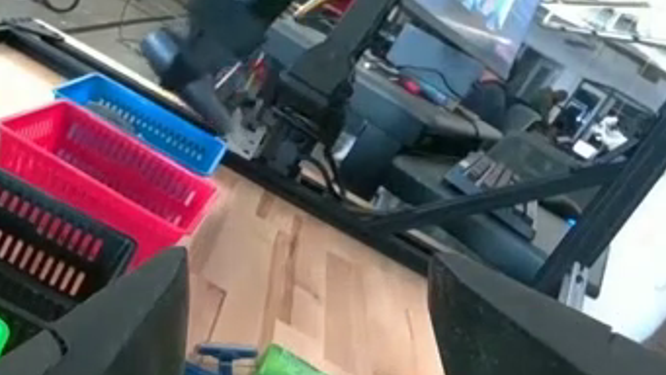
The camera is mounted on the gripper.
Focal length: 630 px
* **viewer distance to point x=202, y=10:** 0.519m.
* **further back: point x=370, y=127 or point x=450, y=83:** Point x=450, y=83.
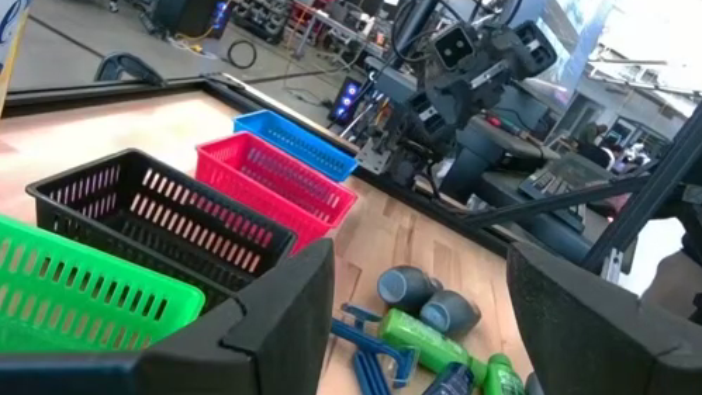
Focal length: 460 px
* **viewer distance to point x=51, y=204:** 0.320m.
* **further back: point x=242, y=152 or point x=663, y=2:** Point x=663, y=2.
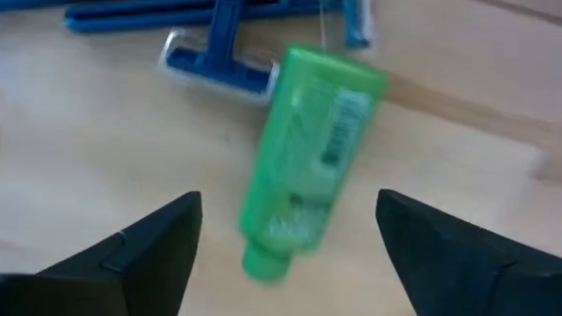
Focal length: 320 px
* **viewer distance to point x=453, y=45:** 0.131m.
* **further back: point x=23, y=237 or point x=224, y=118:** Point x=23, y=237.
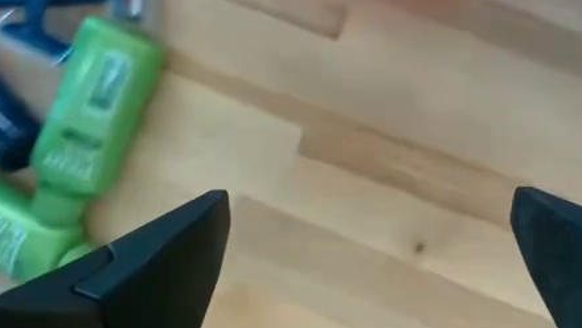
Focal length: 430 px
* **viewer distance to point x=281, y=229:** 0.225m.
